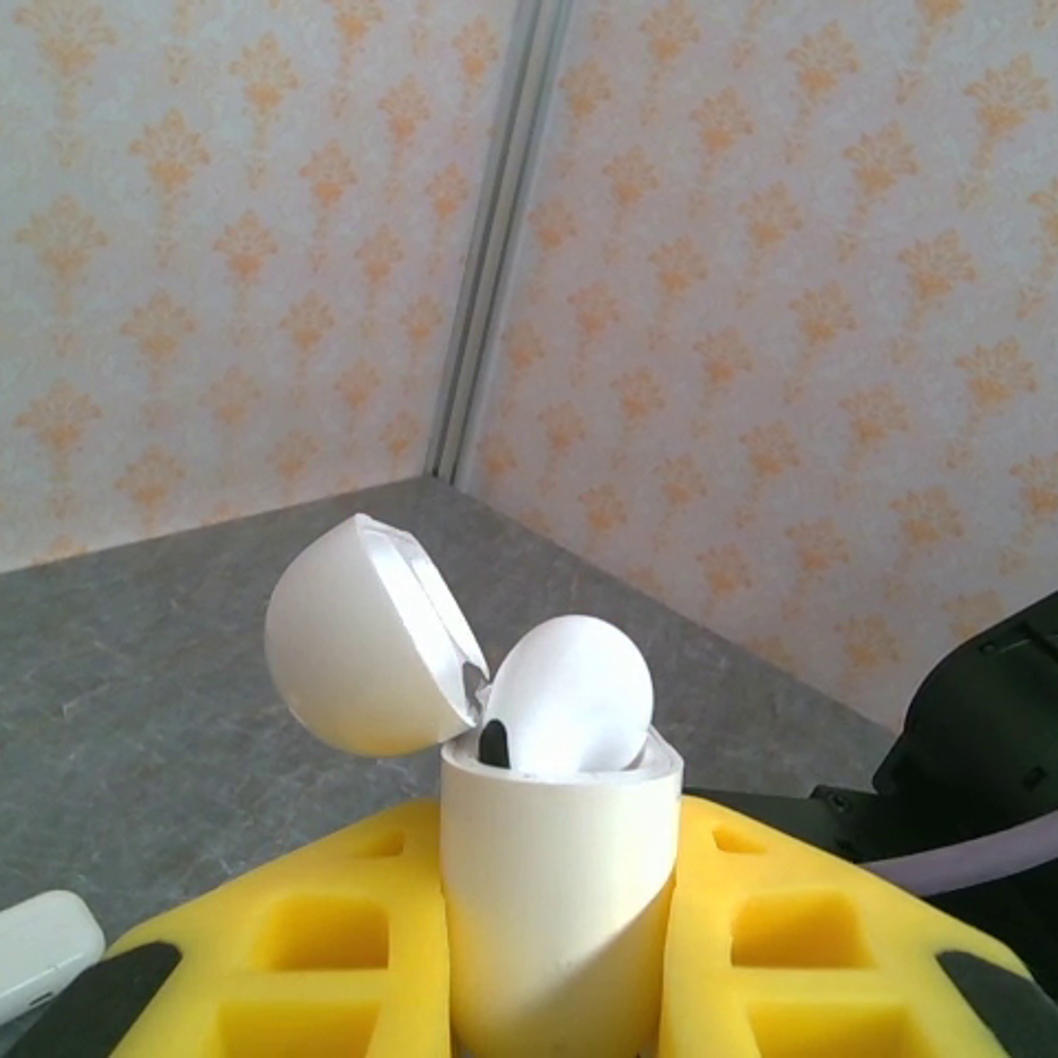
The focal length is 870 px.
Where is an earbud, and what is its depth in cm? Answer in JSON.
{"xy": [571, 688], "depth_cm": 7.5}
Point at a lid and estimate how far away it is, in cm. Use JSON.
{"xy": [360, 635], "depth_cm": 6.7}
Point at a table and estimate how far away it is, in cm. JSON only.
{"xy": [135, 662], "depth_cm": 54.6}
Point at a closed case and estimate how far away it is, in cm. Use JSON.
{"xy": [12, 957], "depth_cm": 34.1}
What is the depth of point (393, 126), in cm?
73.4
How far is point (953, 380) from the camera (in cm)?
67.1
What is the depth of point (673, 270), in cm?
78.6
